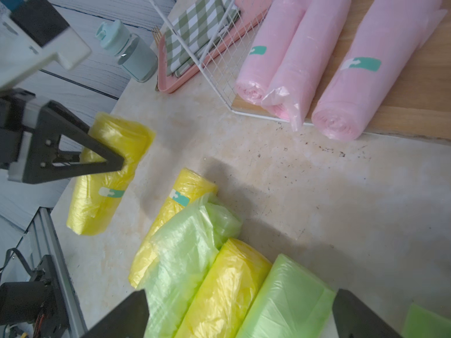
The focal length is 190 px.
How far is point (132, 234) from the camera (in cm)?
31.8
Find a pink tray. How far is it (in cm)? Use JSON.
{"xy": [169, 84], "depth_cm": 40.3}
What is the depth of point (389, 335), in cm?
6.4
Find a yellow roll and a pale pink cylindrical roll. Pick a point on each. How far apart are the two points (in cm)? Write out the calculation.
Yellow roll: pixel (215, 315), depth ~ 15.5 cm
Pale pink cylindrical roll: pixel (399, 24), depth ~ 15.0 cm
Offset in the image plane ~ 25.6 cm
Depth offset = 15.5 - 15.0 = 0.5 cm
Distance = sqrt(offset in the image plane**2 + depth offset**2) = sqrt(25.6**2 + 0.5**2) = 25.6 cm
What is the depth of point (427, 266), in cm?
13.8
